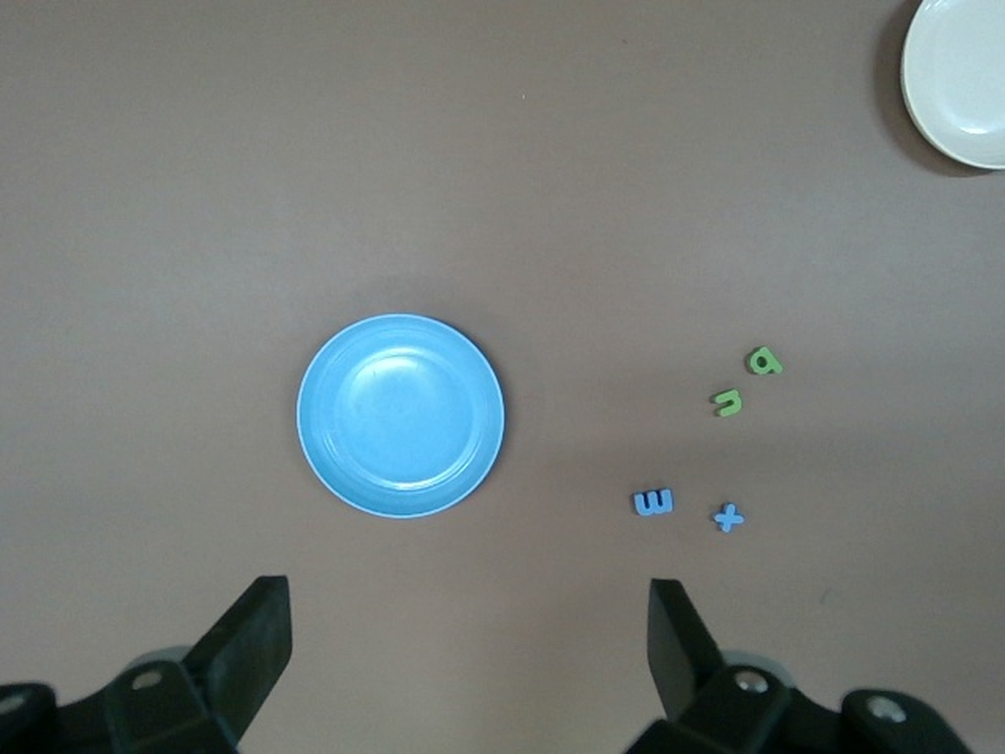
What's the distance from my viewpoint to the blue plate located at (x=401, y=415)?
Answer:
Roughly 60.5 cm
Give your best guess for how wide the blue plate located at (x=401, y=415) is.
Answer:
Roughly 20.0 cm
